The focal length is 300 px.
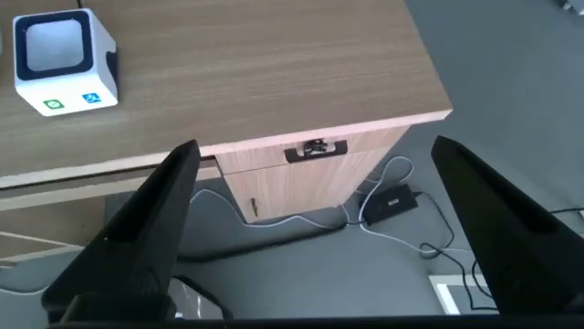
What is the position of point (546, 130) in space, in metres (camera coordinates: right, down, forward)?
(1.202, -0.152, 1.385)

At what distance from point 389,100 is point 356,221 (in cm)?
82.6

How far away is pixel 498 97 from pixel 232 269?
1474mm

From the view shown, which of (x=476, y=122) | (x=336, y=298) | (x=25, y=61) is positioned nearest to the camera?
(x=25, y=61)

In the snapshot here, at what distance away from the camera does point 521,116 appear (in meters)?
1.412

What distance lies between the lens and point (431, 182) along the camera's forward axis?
1252 mm

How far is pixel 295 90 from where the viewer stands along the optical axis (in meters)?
0.434

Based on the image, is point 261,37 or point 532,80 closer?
point 261,37

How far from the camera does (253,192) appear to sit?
684 mm

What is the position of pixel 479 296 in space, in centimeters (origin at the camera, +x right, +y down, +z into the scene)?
(69.6, 49.5, 108.5)

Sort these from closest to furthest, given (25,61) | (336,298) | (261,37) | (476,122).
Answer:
(25,61) < (261,37) < (336,298) < (476,122)

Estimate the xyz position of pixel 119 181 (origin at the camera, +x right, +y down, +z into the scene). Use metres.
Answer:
(-0.278, 0.030, 0.477)

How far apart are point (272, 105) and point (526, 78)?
168.6 centimetres

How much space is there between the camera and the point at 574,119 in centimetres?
141.0

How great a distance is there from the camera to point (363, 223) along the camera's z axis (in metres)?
1.181

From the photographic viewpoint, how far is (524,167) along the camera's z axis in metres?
1.302

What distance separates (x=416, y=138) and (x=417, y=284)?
0.618m

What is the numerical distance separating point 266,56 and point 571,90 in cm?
179.0

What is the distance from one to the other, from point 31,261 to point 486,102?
6.430ft

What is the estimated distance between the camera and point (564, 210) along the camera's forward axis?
1215 mm

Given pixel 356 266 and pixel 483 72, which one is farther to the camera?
pixel 483 72

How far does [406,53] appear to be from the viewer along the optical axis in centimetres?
47.4

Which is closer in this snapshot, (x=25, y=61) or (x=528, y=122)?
(x=25, y=61)
